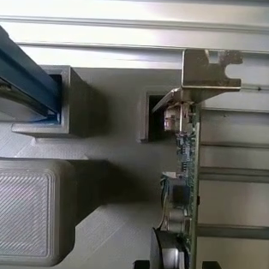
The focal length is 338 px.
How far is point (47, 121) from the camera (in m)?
0.193
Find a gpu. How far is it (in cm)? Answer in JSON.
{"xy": [191, 181], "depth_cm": 15.2}
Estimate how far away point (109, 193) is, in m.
0.228
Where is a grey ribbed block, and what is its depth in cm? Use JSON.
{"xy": [16, 211], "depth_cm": 8.6}
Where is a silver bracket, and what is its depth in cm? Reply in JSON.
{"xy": [208, 69], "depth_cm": 10.3}
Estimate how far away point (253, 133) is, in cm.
23.1
